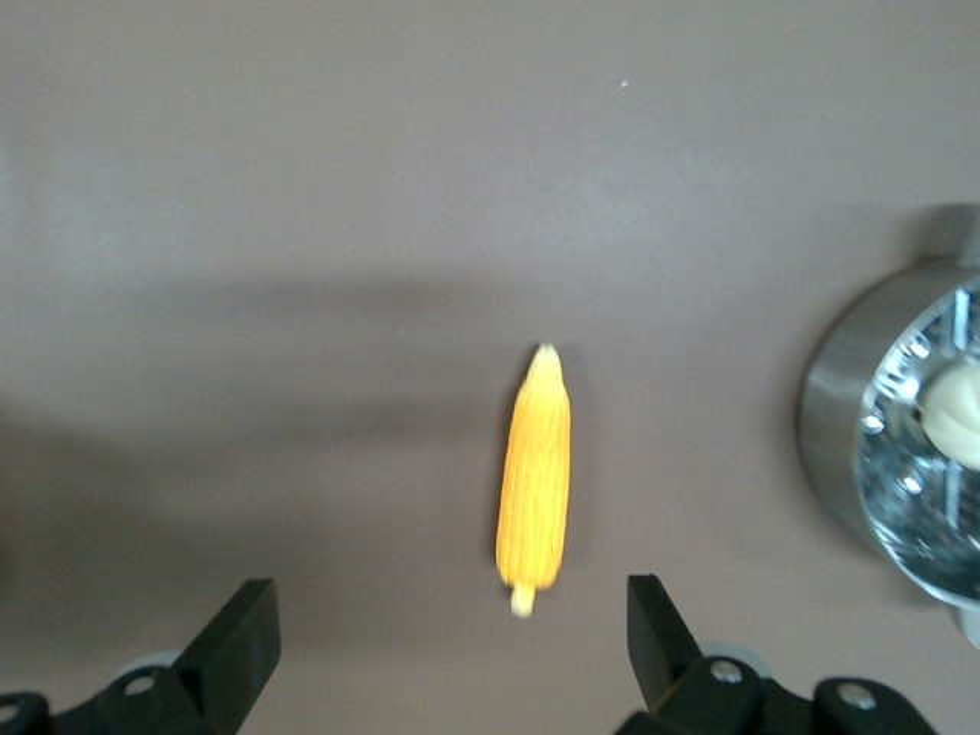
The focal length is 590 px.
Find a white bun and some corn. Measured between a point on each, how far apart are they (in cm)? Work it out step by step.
White bun: at (956, 414), depth ≈ 41.1 cm
Corn: at (535, 481), depth ≈ 41.6 cm
Offset in the image plane ≈ 29.8 cm
Depth offset = 41.6 - 41.1 = 0.5 cm
Straight-line distance = √(offset in the image plane² + depth offset²) = √(29.8² + 0.5²) = 29.8 cm
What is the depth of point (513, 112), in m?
0.403
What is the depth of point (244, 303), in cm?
43.4
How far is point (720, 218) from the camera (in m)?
0.415
